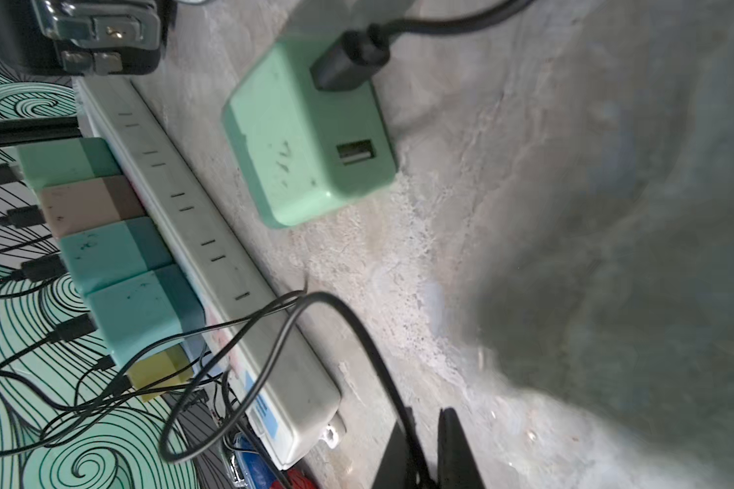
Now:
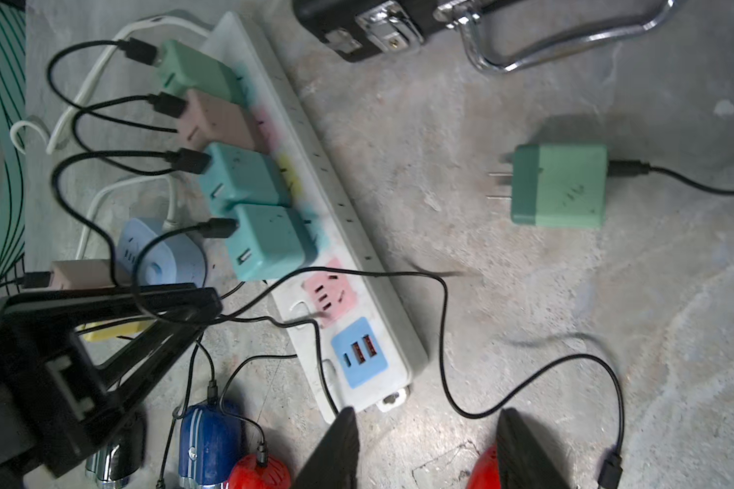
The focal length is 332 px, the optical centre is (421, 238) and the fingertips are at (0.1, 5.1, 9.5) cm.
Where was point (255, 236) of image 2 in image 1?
[101, 325]
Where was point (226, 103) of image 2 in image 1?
[87, 183]
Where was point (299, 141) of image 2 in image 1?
[151, 190]
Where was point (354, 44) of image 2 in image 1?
[109, 55]
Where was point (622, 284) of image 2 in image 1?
[469, 272]
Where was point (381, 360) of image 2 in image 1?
[271, 415]
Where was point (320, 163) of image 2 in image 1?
[183, 203]
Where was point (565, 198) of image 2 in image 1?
[281, 173]
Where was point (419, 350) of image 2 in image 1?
[320, 389]
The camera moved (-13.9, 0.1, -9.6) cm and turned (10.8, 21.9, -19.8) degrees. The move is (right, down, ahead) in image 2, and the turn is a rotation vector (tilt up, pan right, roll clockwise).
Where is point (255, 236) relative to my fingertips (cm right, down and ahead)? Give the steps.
In image 1: (101, 325)
Lens distortion: small
With the camera's turn undone = (101, 325) rotated by (-10.8, -21.9, 19.8) degrees = (-403, 242)
Parallax in x = -403 - 255 = -658 px
Pixels from centre = -403 - 421 = -824 px
Depth = (focal length * move right - pixels from centre * move ahead) / parallax = (332 * (-13.9) - (-824) * (-9.6)) / (-658) = (-4614.8 - 7910.4) / (-658) = -12525.2 / (-658) = 19.0 cm
Right of the camera = (x - centre x) * depth / focal length = (255 - 421) * 19.0 / 332 = -9.5 cm
Down from the camera = (y - centre y) * depth / focal length = (236 - 238) * 19.0 / 332 = -0.1 cm
From the fingertips = (right, down, depth) - fingertips = (-9.5, -0.1, 19.0) - (0.1, 5.1, 9.5) = (-9.6, -5.2, 9.5) cm
Between the fingers? no
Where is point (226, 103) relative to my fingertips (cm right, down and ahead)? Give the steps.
In image 1: (87, 183)
Lens distortion: small
With the camera's turn undone = (87, 183) rotated by (-10.8, -21.9, 19.8) degrees = (-235, 21)
Parallax in x = -235 - 226 = -461 px
Pixels from centre = -235 - 421 = -656 px
Depth = (focal length * move right - pixels from centre * move ahead) / parallax = (332 * (-13.9) - (-656) * (-9.6)) / (-461) = (-4614.8 - 6297.6) / (-461) = -10912.4 / (-461) = 23.7 cm
Right of the camera: about -14.1 cm
Down from the camera: about -9.0 cm
From the fingertips = (right, down, depth) - fingertips = (-14.1, -9.0, 23.7) - (0.1, 5.1, 9.5) = (-14.2, -14.1, 14.2) cm
Between the fingers? no
